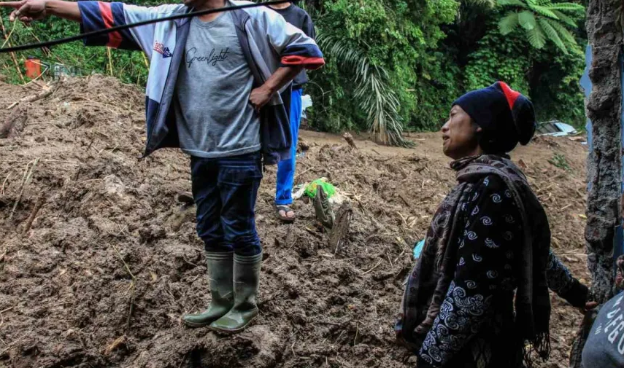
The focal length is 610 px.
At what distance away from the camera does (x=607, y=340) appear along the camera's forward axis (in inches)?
56.4

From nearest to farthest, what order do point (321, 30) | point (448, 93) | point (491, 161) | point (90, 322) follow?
point (491, 161), point (90, 322), point (321, 30), point (448, 93)

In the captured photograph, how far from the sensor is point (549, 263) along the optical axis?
7.19 feet

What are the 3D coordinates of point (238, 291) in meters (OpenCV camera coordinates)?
(-0.39, 0.57, 3.30)

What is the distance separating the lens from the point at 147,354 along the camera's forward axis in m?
3.41

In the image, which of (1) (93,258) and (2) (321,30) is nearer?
(1) (93,258)

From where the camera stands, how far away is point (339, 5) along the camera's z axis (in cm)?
1002

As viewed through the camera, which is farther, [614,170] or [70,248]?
[70,248]

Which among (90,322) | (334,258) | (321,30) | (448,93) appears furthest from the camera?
(448,93)

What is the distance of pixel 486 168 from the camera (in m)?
1.92

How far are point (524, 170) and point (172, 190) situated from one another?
5640 mm

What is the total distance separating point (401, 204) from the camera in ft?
21.6

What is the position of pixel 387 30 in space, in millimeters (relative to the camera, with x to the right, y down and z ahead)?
(1283, -2604, 10241)

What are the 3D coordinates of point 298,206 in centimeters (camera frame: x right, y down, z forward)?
(-11, 19, 519)

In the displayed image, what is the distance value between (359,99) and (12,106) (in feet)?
18.7

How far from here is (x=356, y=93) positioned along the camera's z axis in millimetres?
10544

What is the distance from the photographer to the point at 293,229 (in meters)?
4.76

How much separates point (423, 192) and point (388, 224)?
5.18 ft

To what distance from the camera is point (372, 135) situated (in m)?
10.5

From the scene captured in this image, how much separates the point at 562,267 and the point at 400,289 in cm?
218

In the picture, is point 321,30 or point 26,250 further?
point 321,30

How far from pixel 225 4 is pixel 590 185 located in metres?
2.00

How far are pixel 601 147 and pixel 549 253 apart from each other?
3.24 ft
